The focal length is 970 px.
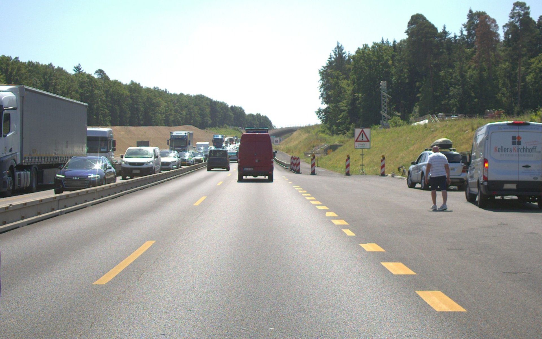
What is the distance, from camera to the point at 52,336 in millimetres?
8207

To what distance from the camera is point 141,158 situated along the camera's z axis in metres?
56.1

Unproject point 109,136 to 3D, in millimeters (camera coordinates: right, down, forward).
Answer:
(-9672, -1752, 58738)

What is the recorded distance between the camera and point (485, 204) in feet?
101

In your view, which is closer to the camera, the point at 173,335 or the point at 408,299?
the point at 173,335

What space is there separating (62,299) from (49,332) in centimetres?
191

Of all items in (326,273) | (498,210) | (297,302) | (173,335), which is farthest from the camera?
(498,210)

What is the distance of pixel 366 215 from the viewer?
2489cm

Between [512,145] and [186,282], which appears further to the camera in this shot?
[512,145]

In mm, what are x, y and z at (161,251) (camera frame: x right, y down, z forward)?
(-1702, 1343, 15335)

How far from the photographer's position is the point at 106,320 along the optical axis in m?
8.91

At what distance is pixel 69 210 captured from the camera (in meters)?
23.8

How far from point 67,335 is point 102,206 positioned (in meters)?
19.6

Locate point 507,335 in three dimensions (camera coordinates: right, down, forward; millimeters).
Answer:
(2047, 1448, 8318)

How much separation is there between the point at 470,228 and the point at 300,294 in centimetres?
1051

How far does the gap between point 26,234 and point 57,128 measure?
21760 mm

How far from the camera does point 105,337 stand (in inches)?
321

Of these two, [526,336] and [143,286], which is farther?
[143,286]

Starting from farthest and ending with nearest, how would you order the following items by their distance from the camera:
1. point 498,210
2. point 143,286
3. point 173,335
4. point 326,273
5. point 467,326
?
point 498,210, point 326,273, point 143,286, point 467,326, point 173,335

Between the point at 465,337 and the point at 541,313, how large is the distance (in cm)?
152

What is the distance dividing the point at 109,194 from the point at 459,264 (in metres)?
18.6

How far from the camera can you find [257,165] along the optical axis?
170 feet

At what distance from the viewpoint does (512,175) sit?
2761 cm
